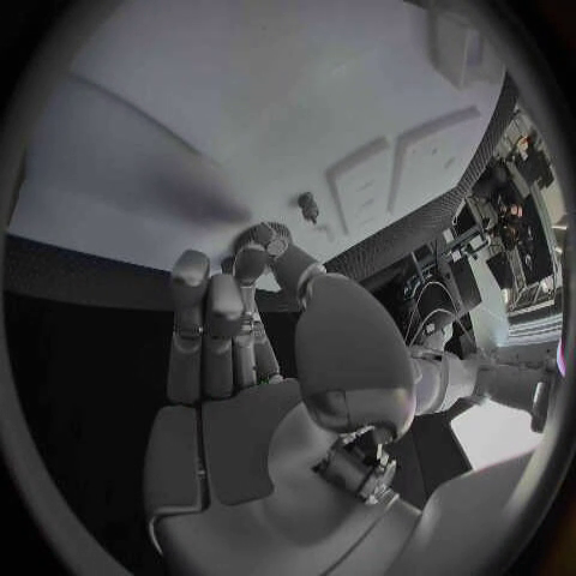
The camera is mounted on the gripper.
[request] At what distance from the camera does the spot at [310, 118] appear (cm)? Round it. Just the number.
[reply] 7
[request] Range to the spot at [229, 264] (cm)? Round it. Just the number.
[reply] 16
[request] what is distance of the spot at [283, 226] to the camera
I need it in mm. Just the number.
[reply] 148
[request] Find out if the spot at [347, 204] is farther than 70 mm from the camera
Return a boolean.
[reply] True
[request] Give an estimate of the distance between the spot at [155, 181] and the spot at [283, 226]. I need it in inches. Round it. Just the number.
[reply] 4
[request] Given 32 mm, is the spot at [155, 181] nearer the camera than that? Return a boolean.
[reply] False
